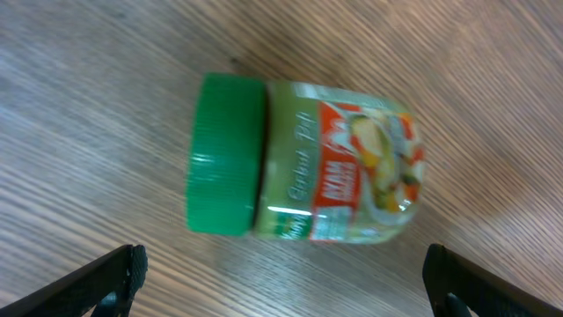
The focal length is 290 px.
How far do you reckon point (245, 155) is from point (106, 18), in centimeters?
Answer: 9.9 centimeters.
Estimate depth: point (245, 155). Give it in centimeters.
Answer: 9.0 centimeters.
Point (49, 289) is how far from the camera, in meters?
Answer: 0.065 meters.
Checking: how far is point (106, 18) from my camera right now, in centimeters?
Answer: 12.7 centimeters.
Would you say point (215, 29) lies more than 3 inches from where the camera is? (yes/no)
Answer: Yes.
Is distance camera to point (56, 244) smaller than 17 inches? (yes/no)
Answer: Yes.
